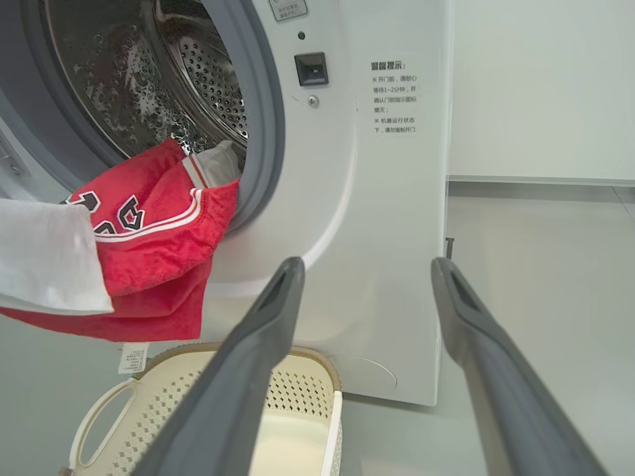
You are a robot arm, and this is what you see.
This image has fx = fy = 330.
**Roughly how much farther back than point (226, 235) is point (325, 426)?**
3.6 in

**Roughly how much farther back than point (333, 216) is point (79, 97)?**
4.5 in

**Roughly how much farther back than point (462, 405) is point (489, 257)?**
8.6 in

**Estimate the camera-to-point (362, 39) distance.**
7.0 in

